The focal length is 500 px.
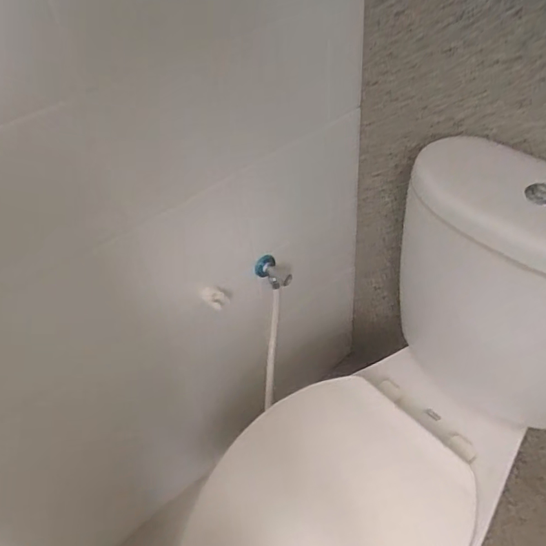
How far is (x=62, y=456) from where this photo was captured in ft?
2.888

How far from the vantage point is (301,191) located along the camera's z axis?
3.075ft

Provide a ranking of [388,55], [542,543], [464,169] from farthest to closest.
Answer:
[542,543] → [388,55] → [464,169]

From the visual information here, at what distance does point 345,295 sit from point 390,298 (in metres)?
0.105

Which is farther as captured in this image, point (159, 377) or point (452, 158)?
point (159, 377)

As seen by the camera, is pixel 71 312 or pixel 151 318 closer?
pixel 71 312

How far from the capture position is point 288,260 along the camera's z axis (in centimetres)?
101.3

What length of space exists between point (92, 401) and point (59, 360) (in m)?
0.104

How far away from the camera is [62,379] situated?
0.818 metres

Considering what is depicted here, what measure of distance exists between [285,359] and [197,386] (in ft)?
1.454

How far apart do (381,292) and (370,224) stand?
18.6 centimetres

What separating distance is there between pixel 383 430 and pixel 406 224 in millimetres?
331

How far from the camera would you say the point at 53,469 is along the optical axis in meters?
0.880

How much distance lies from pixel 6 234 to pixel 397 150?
0.656 meters

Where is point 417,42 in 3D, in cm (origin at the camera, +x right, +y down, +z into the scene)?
(22.6, -35.9, 78.2)

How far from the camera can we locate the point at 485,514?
0.746 metres

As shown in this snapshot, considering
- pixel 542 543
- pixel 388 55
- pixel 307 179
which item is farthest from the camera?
pixel 542 543

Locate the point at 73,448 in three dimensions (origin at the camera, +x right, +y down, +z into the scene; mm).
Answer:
(-351, 308, 882)

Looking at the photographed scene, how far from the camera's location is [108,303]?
0.813m

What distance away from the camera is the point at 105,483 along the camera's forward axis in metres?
0.917

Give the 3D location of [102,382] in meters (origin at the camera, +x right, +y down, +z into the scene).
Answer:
(-0.288, 0.185, 0.849)

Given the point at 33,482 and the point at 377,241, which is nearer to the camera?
the point at 33,482

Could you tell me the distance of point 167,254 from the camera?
2.741ft
